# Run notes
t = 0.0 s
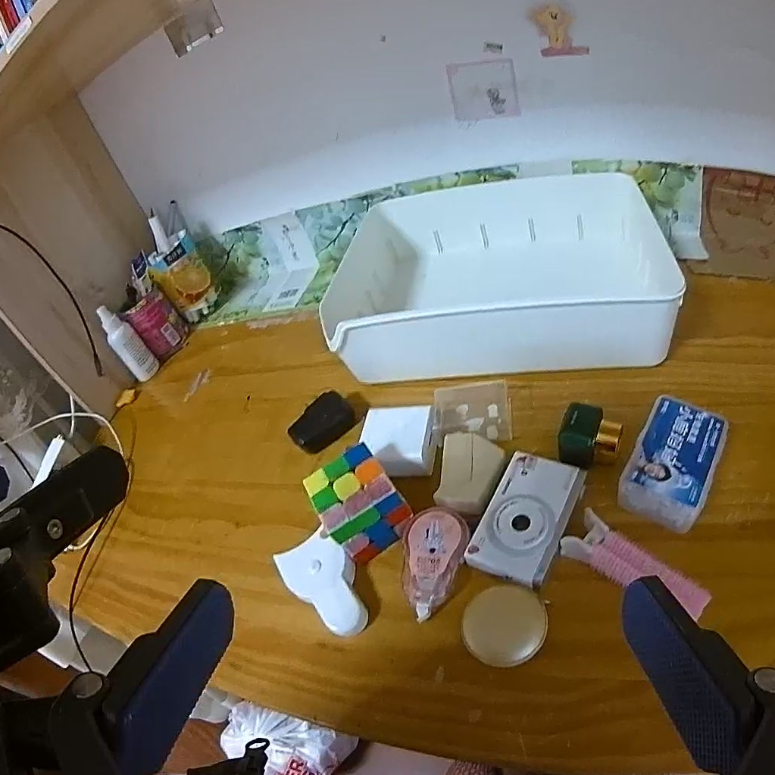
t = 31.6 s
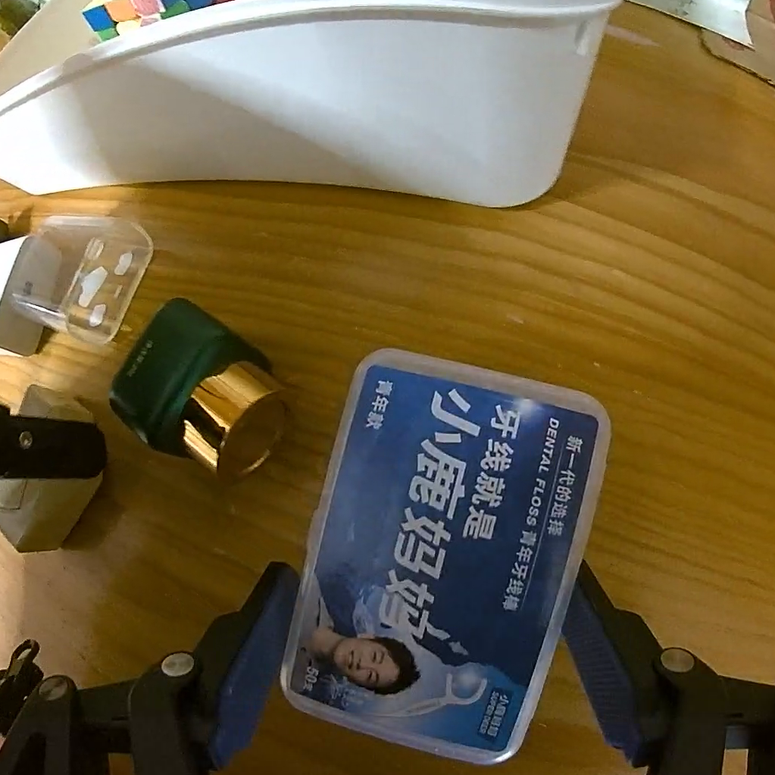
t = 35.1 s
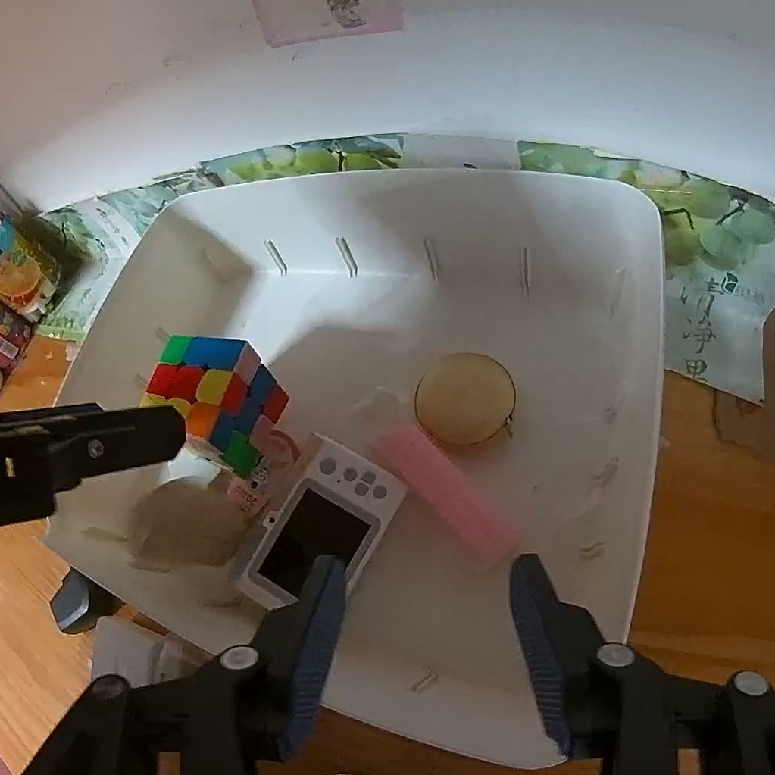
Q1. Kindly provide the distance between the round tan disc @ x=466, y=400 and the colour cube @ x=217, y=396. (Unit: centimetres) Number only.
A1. 12.4

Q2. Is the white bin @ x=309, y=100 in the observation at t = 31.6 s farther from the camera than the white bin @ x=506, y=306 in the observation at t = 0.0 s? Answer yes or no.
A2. no

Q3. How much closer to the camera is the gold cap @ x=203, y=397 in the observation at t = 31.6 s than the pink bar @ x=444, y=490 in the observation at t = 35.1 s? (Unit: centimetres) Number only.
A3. 11.3

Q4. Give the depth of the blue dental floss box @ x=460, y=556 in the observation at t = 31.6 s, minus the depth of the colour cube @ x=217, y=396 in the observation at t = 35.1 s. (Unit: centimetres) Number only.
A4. -11.0

